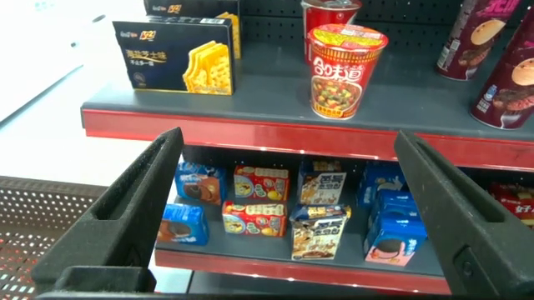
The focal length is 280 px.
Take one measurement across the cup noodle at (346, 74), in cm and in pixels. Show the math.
True size ≈ 12.1 cm
Edges: (346, 118), (348, 24)
Size in pixels = sqrt((348 - 346)^2 + (118 - 24)^2) = 94 px
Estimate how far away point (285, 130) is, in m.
0.36
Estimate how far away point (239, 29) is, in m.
0.49
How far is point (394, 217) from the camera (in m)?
0.57
